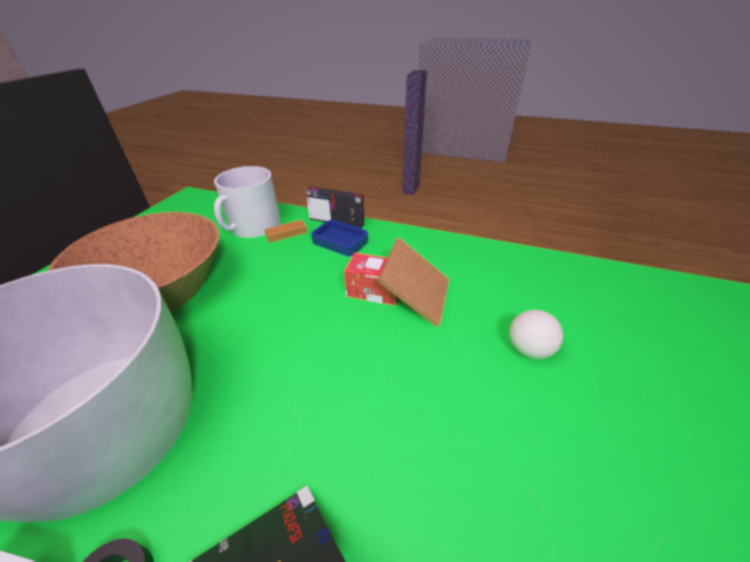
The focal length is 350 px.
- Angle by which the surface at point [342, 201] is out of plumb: 1 degree
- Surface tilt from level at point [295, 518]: 41 degrees
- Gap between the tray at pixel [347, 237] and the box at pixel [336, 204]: 1.4 centimetres
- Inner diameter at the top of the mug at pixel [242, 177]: 8.8 centimetres
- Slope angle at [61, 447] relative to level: 89 degrees
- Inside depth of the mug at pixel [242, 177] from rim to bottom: 8.6 centimetres
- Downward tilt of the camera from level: 40 degrees
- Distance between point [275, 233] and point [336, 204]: 12.0 centimetres
